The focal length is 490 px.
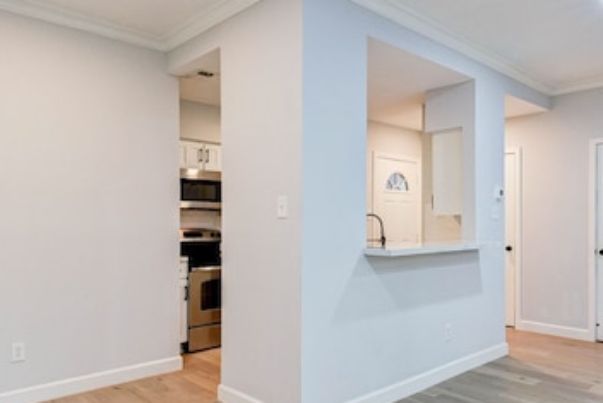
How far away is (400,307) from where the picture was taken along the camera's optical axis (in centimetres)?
332

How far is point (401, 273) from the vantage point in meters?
3.33

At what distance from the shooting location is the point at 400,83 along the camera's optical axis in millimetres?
4197

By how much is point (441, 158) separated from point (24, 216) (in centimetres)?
330

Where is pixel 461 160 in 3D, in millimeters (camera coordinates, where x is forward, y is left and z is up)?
(4180, -1329, 332)

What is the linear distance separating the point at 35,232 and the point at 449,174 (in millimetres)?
3281

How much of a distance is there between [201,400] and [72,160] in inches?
73.3

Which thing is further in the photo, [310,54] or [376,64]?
[376,64]

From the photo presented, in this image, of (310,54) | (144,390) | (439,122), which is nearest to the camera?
(310,54)

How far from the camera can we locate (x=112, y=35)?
139 inches

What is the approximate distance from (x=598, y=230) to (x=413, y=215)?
6.92 feet

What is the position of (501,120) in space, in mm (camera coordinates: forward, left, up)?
(4396, -1729, 689)

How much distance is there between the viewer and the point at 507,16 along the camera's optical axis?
11.6 feet

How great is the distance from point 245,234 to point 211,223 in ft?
7.52

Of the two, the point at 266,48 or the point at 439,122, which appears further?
the point at 439,122

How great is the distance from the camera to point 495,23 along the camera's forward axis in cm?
365

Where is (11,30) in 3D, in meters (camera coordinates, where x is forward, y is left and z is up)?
(3.11, 1.86, 1.09)

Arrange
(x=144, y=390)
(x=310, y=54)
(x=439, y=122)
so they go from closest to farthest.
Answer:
(x=310, y=54)
(x=144, y=390)
(x=439, y=122)

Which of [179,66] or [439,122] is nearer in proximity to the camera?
[179,66]

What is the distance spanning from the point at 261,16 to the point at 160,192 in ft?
5.12

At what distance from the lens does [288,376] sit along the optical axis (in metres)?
2.75

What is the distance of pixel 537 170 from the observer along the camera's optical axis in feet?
17.9

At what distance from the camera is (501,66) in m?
4.43
